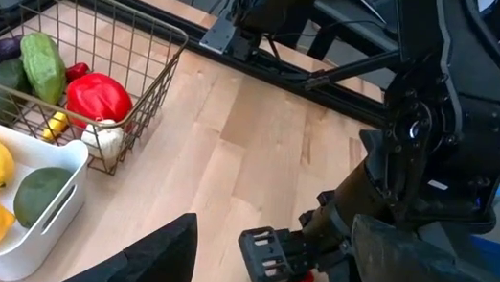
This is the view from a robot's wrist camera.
From the camera's view, does the gripper sit left or right of the green fruit near (44, 182)? Right
Along the horizontal axis, does the gripper sit right of the white plastic tray near (8, 262)? Yes
On screen, relative to the green fruit near (44, 182), is the white plastic tray near (8, 262) up or down? Down
